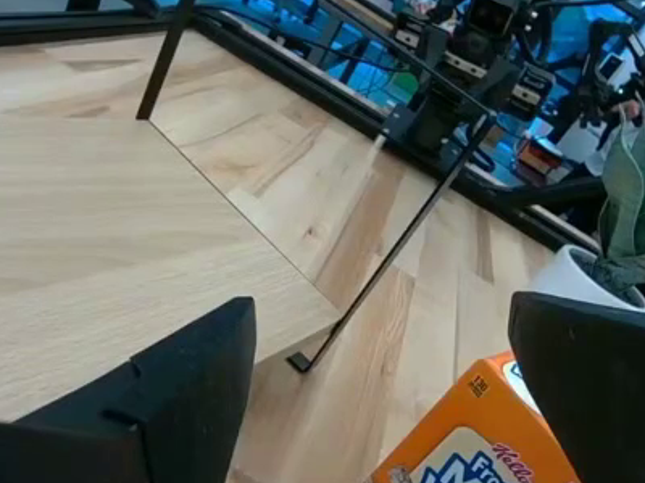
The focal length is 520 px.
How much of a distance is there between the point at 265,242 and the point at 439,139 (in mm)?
476

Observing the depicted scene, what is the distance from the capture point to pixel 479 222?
670 mm

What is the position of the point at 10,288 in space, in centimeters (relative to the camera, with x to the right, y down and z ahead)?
(-11.8, 1.8, 19.8)

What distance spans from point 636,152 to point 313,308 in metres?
0.372

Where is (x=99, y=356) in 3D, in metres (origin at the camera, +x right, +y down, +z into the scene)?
(-0.082, 0.042, 0.195)

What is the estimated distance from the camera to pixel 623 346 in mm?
71

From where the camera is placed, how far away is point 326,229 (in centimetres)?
45.5

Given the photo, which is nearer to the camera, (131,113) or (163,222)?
(163,222)

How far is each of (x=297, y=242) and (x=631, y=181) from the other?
0.313m

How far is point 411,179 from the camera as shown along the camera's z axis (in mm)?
674

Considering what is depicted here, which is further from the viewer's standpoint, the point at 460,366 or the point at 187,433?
the point at 460,366

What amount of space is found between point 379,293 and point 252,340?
1.028ft

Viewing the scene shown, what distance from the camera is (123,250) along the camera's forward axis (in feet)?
0.803

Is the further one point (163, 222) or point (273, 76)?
point (273, 76)

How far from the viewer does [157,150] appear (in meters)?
0.329

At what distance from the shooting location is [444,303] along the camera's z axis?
451 millimetres

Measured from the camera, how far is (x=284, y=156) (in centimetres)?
53.4

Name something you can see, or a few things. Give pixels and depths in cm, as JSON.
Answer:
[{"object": "orange box", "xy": [482, 449], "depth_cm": 18.1}]
